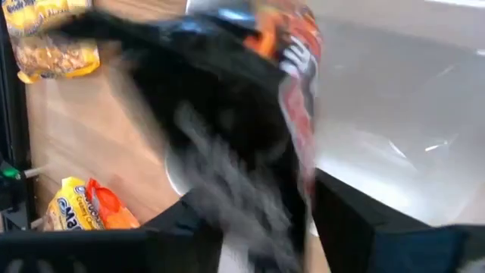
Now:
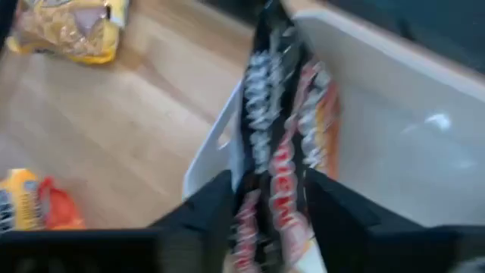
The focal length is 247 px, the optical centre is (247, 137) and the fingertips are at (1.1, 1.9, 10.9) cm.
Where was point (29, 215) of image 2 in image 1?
[85, 212]
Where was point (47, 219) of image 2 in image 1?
[99, 212]
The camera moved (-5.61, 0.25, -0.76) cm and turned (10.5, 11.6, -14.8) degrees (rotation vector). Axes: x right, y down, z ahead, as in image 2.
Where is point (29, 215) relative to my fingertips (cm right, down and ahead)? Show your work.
Match in image 1: (85, 212)
Lens distortion: small
Without the rotation = (85, 212) rotated by (-10.5, -11.6, 14.8) degrees = (-40, 220)
Shift in x = -40 - 29 = -69 px
Pixels from centre = -40 - 247 = -287 px
Depth = (focal length * move right - pixels from centre * move ahead) / shift = (247 * (-5.61) - (-287) * (-0.76)) / (-69) = (-1385.67 - 218.12) / (-69) = -1603.79 / (-69) = 23.2 cm
Right of the camera ~ -20.8 cm
Down from the camera ~ 7.5 cm
From the fingertips = (right, down, depth) - fingertips = (-20.8, 7.5, 23.2) - (1.1, 1.9, 10.9) = (-21.9, 5.6, 12.3) cm
Between the fingers? no
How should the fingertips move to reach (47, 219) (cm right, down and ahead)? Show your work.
Match in image 1: (99, 212)
Lens distortion: small
Without the rotation = (99, 212) rotated by (-10.5, -11.6, 14.8) degrees = (-20, 224)
Shift in x = -20 - 47 = -67 px
Pixels from centre = -20 - 247 = -267 px
Depth = (focal length * move right - pixels from centre * move ahead) / shift = (247 * (-5.61) - (-267) * (-0.76)) / (-67) = (-1385.67 - 202.92) / (-67) = -1588.59 / (-67) = 23.7 cm
Right of the camera ~ -19.5 cm
Down from the camera ~ 8.0 cm
From the fingertips = (right, down, depth) - fingertips = (-19.5, 8.0, 23.7) - (1.1, 1.9, 10.9) = (-20.6, 6.1, 12.8) cm
Between the fingers? no
